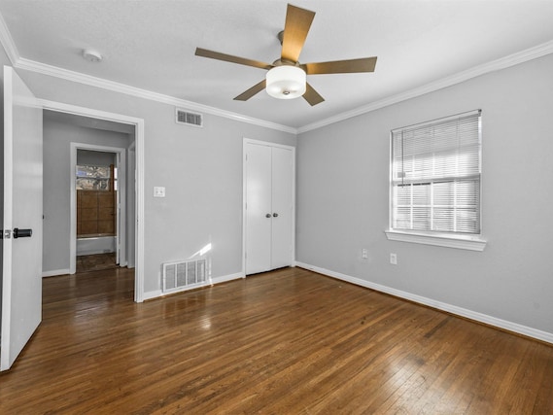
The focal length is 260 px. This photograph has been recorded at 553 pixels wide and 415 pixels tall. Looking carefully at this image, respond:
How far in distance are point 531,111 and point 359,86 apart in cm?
161

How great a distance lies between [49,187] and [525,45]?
6.22m

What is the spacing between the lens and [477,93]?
2622mm

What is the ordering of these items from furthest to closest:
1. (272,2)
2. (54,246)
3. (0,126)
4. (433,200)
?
(54,246) > (433,200) > (0,126) > (272,2)

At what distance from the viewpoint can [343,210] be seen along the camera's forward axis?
4.02 meters

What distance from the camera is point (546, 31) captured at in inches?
79.8

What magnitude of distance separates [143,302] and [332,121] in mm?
3654

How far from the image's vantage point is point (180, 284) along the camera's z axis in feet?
11.7

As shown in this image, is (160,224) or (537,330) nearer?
(537,330)

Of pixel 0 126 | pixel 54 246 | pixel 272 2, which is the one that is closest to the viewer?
pixel 272 2

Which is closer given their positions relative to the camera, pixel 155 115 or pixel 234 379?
pixel 234 379

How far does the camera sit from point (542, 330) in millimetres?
2239

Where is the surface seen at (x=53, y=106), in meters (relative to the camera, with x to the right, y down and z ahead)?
(-2.27, -1.04, 2.77)

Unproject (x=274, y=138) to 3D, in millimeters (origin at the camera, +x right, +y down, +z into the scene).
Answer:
(-29, -1198, 4584)

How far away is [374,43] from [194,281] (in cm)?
345

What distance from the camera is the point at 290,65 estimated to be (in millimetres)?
1915

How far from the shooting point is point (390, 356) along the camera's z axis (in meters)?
2.07

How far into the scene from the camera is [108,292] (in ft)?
11.7

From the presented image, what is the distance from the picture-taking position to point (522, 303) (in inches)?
92.6

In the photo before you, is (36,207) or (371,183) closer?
(36,207)

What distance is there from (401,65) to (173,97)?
2726 millimetres

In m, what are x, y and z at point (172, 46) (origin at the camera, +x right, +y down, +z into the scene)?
(-0.90, -1.40, 2.32)

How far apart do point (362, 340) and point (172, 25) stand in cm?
301
